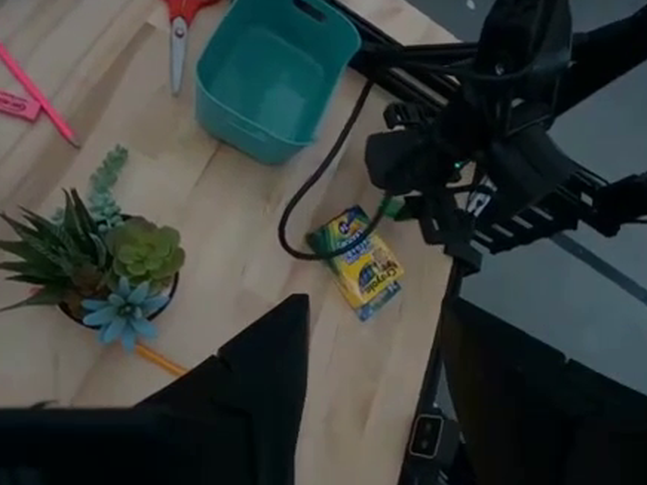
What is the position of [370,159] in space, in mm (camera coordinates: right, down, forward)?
(49, -87, 505)

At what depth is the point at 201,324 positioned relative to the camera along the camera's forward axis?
48.5 cm

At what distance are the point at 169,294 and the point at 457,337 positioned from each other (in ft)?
1.205

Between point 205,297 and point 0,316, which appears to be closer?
point 0,316

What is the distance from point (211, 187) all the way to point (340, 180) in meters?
0.163

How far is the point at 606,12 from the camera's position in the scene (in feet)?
9.061

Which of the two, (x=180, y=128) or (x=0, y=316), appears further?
(x=180, y=128)

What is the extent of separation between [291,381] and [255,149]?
0.473 metres

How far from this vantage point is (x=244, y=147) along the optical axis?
541 millimetres

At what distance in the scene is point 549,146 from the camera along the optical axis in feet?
1.384

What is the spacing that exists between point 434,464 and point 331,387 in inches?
5.16

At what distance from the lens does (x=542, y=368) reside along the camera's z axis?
0.232ft

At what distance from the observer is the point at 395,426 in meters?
0.537

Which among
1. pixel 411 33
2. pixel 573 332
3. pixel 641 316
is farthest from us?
pixel 641 316

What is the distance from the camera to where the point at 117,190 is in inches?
19.30

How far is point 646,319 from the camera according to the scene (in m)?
2.176

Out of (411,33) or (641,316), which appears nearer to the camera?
(411,33)

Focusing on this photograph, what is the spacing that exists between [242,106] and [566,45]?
0.352 m

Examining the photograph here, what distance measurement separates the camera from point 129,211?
48.9 cm

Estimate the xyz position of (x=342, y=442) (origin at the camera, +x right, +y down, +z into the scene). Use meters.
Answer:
(0.020, 0.211, 0.506)

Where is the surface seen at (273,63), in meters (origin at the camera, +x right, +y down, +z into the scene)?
(-0.063, -0.230, 0.615)

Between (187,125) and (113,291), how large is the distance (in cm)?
23.6

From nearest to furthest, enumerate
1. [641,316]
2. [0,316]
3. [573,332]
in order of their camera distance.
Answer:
[0,316] → [573,332] → [641,316]
